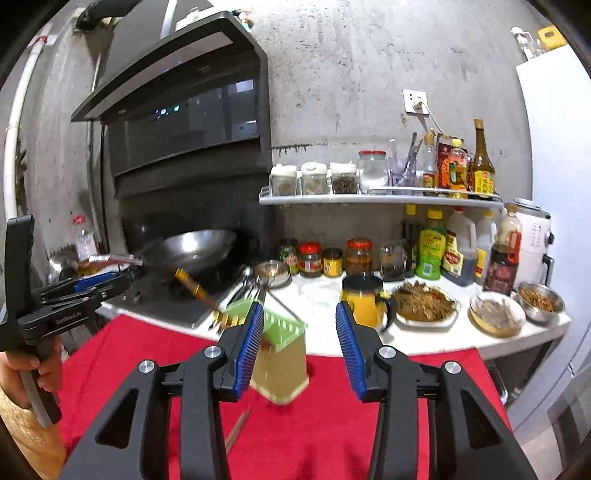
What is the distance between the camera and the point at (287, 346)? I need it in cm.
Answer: approximately 30.4 centimeters
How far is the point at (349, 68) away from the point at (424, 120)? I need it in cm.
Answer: approximately 31.6 centimeters
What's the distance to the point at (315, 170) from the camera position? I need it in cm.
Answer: approximately 63.2 centimeters
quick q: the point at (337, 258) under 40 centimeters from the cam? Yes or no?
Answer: no
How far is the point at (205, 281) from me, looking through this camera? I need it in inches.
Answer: approximately 28.5 inches
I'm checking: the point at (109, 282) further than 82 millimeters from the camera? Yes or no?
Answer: yes
